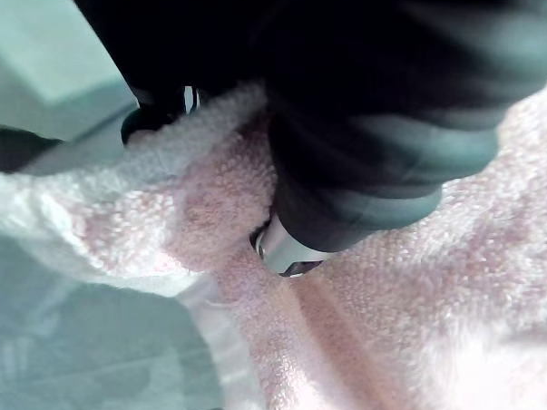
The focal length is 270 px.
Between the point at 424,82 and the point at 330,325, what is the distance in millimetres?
99

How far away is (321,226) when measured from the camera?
75 millimetres

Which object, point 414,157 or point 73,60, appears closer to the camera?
point 414,157

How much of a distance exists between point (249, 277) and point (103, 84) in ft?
0.40

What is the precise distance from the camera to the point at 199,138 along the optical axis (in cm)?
9.4

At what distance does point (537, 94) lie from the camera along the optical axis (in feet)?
0.30

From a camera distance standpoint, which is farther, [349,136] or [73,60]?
[73,60]

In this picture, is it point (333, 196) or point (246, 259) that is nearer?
point (333, 196)

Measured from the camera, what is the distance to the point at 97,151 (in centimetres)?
15.8

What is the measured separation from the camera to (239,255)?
4.27 inches

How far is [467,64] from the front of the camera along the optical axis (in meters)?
0.04

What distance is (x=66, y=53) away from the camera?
129 millimetres

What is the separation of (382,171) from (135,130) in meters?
0.09

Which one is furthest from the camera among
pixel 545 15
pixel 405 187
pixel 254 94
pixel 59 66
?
pixel 59 66

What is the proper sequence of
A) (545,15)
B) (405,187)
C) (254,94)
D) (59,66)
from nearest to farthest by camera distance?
(545,15), (405,187), (254,94), (59,66)

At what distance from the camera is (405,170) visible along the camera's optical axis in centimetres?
5.9

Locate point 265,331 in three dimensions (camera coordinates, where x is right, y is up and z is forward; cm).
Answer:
(-0.4, -5.8, 12.4)

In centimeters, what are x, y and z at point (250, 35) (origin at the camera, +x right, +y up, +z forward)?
(-0.5, 4.1, 6.7)

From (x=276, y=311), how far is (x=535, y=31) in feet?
0.38

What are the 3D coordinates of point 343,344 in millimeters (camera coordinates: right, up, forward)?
(30, -60, 115)

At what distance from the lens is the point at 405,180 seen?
6.1cm
